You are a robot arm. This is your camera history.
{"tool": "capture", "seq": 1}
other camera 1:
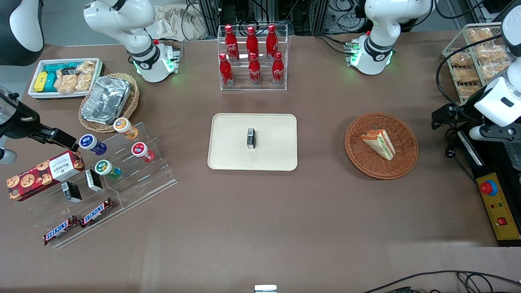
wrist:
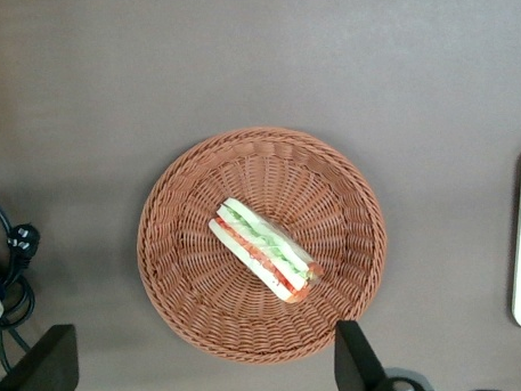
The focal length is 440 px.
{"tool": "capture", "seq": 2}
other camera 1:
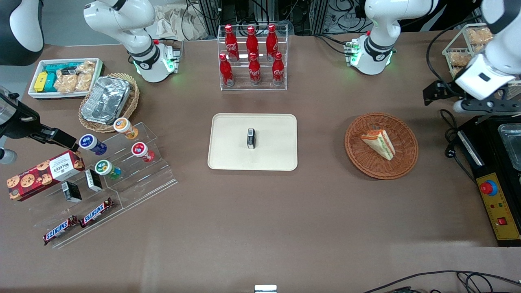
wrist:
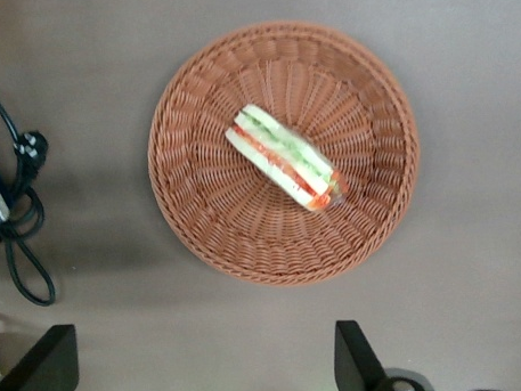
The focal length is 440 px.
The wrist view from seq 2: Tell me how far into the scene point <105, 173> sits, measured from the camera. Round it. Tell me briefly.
Estimated at 55 cm.
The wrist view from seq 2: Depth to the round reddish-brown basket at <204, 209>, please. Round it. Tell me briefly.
Close to 54 cm.
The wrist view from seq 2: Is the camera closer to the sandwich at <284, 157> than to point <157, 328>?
Yes
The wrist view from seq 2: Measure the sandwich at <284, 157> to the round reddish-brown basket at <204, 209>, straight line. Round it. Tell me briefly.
About 14 cm.
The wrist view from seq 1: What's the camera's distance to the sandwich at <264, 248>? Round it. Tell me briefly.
48 cm, roughly.
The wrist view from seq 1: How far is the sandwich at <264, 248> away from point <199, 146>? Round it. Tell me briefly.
It's about 13 cm.
